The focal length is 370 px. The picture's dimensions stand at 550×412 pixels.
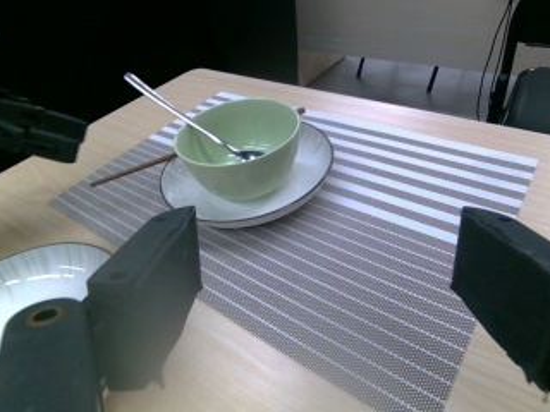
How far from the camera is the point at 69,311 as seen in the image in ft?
0.208

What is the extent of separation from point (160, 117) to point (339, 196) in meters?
0.332

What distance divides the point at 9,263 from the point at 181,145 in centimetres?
17.6

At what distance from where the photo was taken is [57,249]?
1.073ft

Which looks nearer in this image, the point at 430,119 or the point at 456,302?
the point at 456,302

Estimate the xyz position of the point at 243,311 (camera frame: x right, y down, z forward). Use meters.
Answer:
(-0.024, 0.082, 0.291)

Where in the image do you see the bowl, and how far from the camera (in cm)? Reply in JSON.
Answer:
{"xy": [236, 179], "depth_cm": 32.7}

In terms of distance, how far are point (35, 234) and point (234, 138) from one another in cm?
23.5

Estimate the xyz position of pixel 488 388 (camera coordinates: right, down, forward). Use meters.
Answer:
(0.130, 0.112, 0.219)

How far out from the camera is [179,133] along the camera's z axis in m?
0.372

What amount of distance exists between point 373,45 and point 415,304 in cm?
157.1

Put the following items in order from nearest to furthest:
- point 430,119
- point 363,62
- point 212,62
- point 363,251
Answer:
point 363,251
point 430,119
point 212,62
point 363,62

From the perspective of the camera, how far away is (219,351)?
0.271 m

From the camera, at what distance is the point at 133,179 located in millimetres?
457

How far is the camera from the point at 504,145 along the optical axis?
1.272ft

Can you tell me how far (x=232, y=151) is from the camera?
0.388 metres

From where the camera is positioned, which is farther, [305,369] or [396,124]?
[396,124]

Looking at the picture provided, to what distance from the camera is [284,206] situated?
1.071 feet
